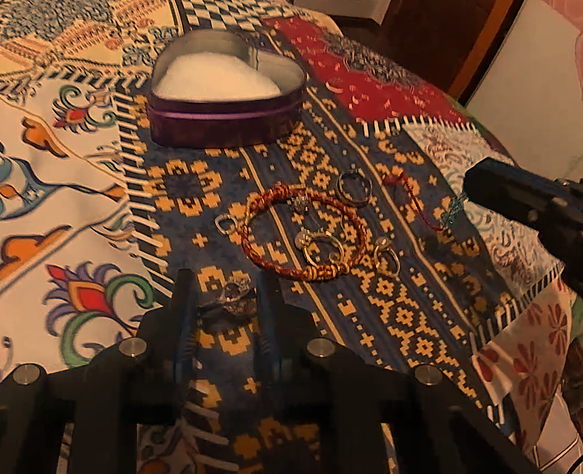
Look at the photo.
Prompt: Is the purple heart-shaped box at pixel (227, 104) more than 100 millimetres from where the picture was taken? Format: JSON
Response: {"answer": true}

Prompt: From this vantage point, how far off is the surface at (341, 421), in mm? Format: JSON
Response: {"answer_mm": 63}

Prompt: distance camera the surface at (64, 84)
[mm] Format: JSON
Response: {"answer_mm": 184}

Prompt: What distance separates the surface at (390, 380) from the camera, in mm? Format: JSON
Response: {"answer_mm": 79}

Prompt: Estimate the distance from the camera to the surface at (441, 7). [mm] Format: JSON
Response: {"answer_mm": 1507}

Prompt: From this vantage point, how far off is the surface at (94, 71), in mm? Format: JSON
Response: {"answer_mm": 203}

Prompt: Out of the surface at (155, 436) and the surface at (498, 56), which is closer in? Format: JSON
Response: {"answer": "surface at (155, 436)"}

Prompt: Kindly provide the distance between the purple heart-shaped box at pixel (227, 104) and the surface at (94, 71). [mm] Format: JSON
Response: {"answer_mm": 119}

